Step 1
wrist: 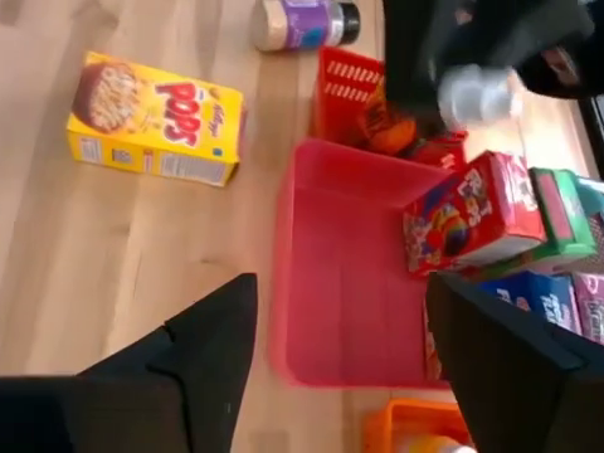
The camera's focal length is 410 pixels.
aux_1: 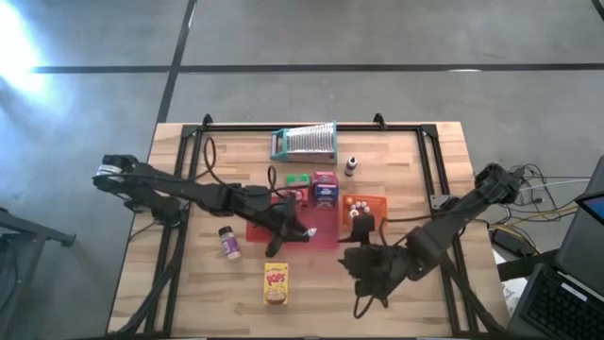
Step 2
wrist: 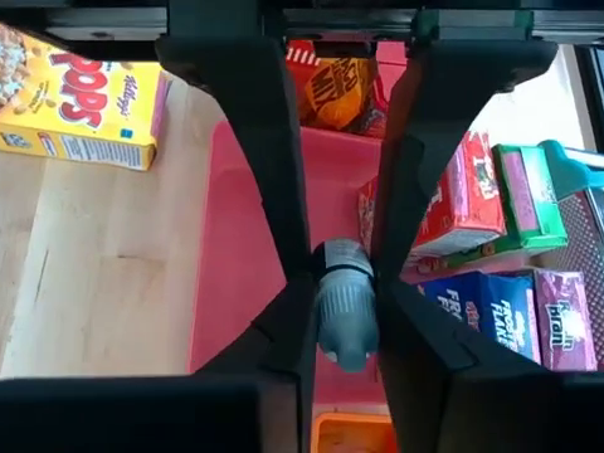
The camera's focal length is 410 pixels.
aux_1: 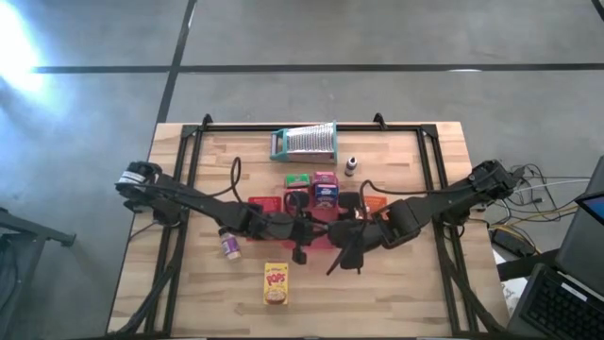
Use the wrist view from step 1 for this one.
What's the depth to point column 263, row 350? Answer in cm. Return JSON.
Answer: {"value_cm": 31.9}
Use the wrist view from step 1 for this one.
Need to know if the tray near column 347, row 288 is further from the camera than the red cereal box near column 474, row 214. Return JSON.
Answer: {"value": true}
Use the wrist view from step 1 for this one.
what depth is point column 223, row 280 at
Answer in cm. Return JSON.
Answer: {"value_cm": 32.8}
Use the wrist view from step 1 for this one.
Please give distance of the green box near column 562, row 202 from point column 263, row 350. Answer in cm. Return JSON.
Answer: {"value_cm": 26.0}
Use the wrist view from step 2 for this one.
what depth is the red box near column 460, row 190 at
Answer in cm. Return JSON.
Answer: {"value_cm": 24.6}
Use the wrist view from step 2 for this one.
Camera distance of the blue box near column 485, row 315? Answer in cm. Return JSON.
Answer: {"value_cm": 22.9}
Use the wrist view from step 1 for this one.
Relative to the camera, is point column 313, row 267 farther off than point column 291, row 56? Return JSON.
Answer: {"value": false}
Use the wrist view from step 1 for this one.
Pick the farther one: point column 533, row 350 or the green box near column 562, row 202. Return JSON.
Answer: {"value": "green box near column 562, row 202"}
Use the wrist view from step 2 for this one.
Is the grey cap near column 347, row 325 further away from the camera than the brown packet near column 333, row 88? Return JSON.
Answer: {"value": false}
